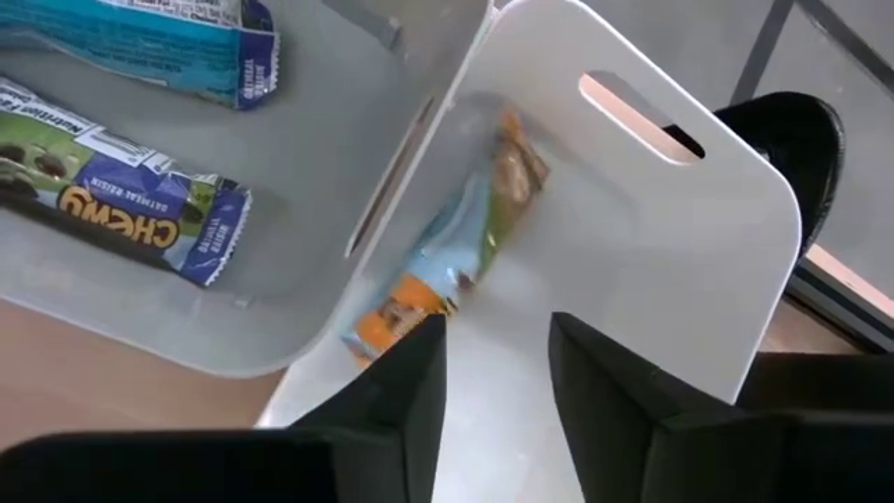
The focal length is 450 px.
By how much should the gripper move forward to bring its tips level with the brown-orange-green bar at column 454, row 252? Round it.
7 centimetres.
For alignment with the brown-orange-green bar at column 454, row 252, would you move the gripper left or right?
Left.
